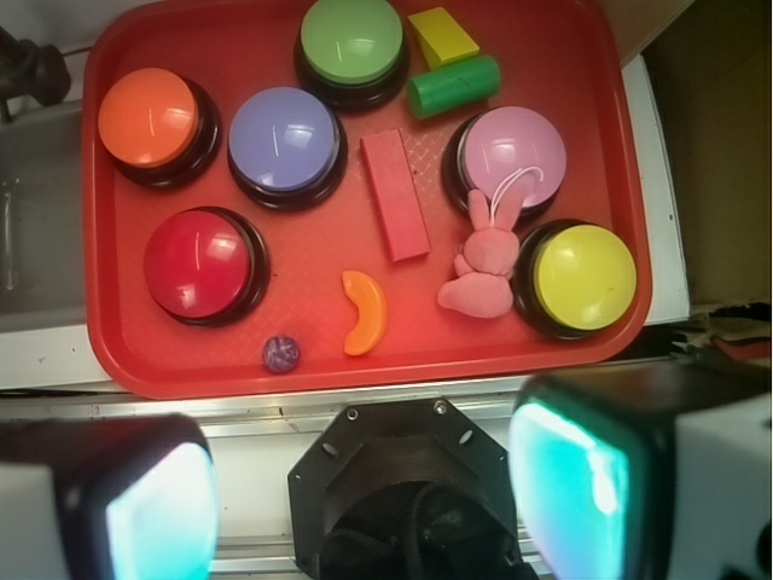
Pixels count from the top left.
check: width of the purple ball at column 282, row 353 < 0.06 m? Yes.
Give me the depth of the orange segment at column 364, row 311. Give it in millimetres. 286 mm.
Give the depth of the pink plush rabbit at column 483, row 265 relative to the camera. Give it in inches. 10 in.
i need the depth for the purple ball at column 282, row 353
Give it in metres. 0.27 m.
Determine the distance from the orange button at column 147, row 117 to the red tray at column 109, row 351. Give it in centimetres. 17 cm.
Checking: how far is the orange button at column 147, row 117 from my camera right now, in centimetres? 26 cm.
